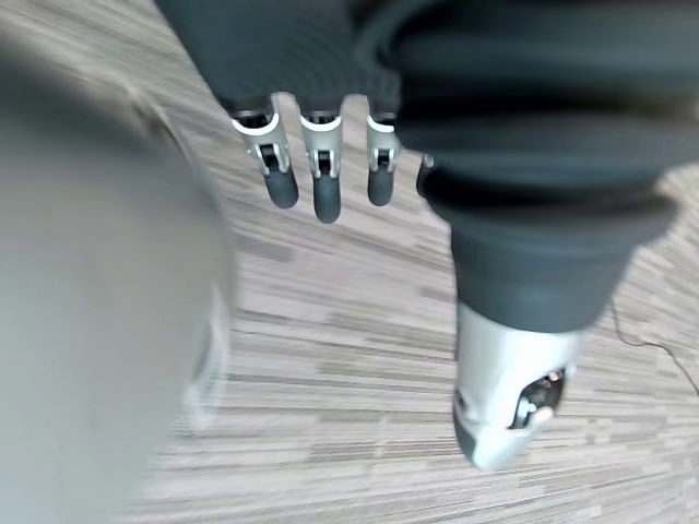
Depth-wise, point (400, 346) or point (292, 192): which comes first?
point (292, 192)
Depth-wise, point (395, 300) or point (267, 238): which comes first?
point (267, 238)
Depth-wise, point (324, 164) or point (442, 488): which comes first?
point (324, 164)
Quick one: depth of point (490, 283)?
14.4 centimeters
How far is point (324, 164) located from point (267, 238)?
40.6 centimeters
